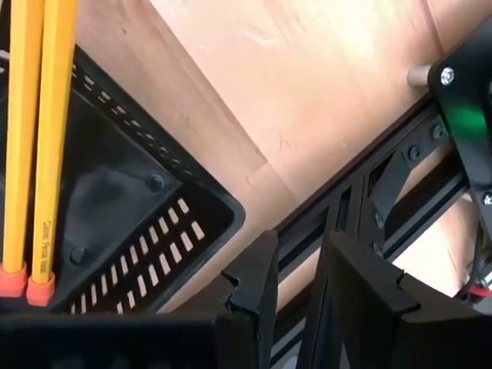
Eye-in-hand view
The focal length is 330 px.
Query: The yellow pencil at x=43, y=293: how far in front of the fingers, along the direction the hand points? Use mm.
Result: Roughly 32 mm ahead of the tips.
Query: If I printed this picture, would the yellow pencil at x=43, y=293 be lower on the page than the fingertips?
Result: Yes.
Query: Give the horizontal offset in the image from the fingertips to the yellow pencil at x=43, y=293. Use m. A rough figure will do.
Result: 0.12 m left to line up with the yellow pencil at x=43, y=293.
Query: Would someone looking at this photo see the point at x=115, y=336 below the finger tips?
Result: Yes.
